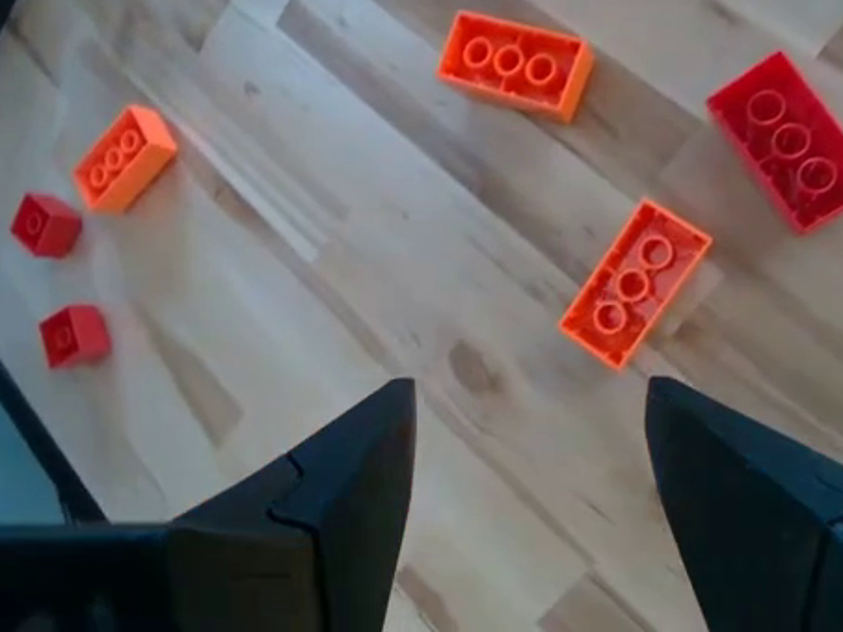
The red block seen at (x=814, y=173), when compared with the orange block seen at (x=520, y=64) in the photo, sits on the right.
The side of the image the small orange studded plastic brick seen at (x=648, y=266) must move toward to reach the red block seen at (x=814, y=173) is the right.
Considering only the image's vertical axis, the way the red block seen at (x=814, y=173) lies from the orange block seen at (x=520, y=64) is down.
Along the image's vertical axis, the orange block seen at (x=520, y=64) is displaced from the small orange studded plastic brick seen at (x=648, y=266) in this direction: up.
